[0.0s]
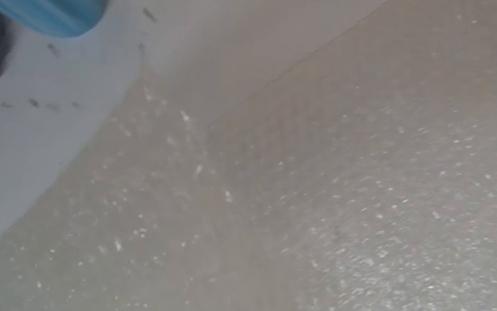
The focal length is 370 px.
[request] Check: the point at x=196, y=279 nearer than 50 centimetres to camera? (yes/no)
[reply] Yes.
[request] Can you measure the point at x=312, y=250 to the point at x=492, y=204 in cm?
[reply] Roughly 12.3 centimetres.
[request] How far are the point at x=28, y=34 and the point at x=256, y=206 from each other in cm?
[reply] Roughly 20.1 centimetres.
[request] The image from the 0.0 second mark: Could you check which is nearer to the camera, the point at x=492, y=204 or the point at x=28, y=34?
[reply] The point at x=492, y=204.
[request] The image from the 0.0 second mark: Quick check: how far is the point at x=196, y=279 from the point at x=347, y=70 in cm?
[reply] Roughly 16.7 centimetres.
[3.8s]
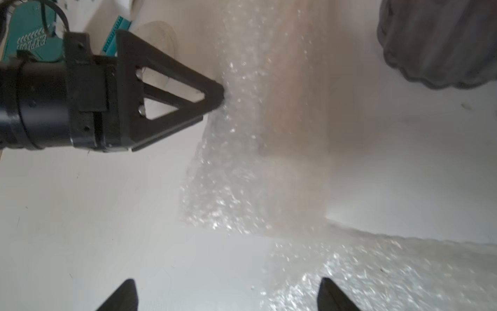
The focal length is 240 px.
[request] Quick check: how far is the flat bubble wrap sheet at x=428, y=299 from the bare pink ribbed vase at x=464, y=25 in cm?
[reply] Roughly 16.4 centimetres.
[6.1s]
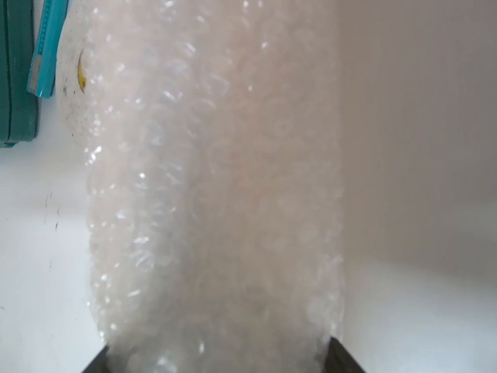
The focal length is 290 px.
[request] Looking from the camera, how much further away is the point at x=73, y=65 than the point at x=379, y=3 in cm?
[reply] Roughly 9.7 centimetres.
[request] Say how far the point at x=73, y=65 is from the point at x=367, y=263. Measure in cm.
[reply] Roughly 25.2 centimetres.
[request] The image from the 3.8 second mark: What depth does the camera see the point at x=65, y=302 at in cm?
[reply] Roughly 30.0 centimetres.
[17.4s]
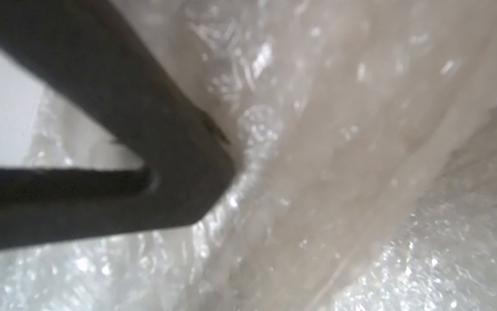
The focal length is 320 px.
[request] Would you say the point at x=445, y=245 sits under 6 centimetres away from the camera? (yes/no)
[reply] No.
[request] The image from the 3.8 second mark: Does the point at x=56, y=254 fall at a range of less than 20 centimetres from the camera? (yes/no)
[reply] No.
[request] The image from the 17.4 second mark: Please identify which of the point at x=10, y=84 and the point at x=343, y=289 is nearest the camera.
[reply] The point at x=343, y=289.
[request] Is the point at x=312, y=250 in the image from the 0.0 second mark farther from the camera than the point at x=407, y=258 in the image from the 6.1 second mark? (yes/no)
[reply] Yes.
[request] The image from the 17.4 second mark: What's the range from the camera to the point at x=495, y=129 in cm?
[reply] Roughly 11.8 centimetres.
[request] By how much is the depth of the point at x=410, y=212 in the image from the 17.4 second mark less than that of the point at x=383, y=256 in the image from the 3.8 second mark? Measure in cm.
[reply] 6.2 centimetres.
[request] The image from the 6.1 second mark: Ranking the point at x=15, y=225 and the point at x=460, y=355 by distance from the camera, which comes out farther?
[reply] The point at x=15, y=225.
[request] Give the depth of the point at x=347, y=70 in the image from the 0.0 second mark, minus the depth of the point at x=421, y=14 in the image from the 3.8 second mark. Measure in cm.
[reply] 9.8 centimetres.
